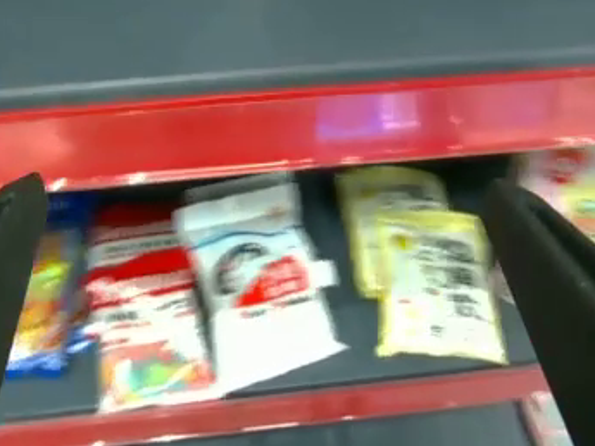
> The surface at (483, 346) and the surface at (388, 142): which one is nearer to the camera?
surface at (388, 142)
> Estimate the distance from the camera to the surface at (425, 105). I need it in inches. Round it. Number only.
11
> Where along the depth axis is the surface at (501, 99), counting from the camera? I need it in inches. Round it. Number only.
11
> How far is the surface at (223, 266) from me, looking through this camera? I need it in inches. Round it. Number only.
25
> From where the camera sits, does the surface at (511, 422) lie nearer than the surface at (257, 348)? (yes/no)
no
> Can you measure the surface at (501, 99) to the surface at (388, 142)? I need it in inches. Round it. Number only.
2
> Tell me how far it is between the surface at (511, 422) and the surface at (257, 348). I need it in inches. Round it. Number only.
24
